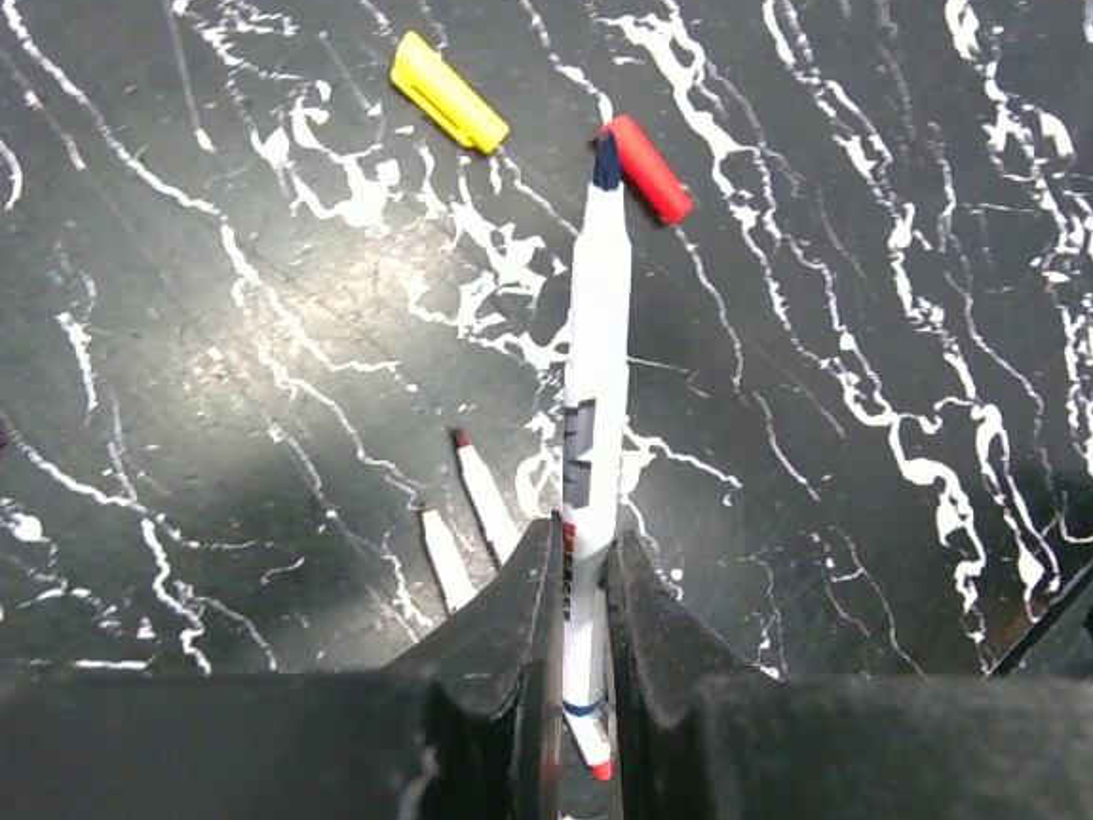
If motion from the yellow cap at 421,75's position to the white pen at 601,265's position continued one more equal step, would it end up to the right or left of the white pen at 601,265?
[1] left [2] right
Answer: [2] right
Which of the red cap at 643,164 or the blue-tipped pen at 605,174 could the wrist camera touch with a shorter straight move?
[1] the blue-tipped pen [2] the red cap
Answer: [1] the blue-tipped pen
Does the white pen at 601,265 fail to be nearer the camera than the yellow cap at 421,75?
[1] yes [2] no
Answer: [2] no
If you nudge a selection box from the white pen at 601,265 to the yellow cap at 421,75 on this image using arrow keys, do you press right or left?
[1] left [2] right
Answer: [1] left
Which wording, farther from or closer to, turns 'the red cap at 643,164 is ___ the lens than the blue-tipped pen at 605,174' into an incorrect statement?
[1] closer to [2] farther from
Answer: [1] closer to
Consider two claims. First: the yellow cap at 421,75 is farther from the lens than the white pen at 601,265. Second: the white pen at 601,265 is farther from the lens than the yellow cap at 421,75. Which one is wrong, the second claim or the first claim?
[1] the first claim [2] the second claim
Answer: [2] the second claim
